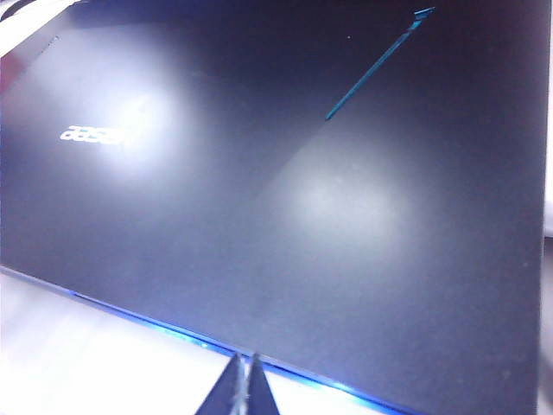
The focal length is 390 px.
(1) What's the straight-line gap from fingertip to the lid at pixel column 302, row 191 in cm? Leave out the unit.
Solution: 5.9
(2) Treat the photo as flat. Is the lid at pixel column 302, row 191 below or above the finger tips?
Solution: above
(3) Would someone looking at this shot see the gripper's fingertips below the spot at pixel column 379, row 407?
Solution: no
